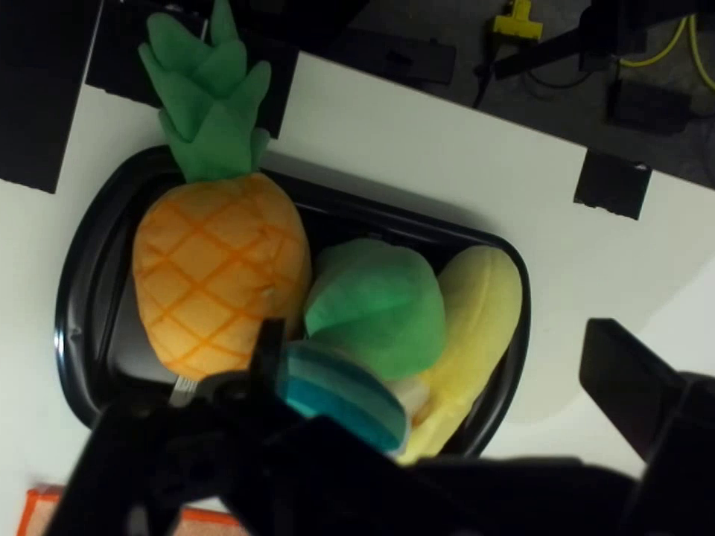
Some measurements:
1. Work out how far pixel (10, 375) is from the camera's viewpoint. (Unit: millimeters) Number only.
282
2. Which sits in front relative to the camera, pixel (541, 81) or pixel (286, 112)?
pixel (286, 112)
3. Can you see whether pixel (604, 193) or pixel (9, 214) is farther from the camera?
pixel (604, 193)
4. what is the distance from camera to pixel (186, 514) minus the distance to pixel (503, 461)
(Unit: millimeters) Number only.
217
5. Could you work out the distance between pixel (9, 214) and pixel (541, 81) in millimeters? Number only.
1136
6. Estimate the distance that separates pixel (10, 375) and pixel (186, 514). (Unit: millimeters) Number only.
127
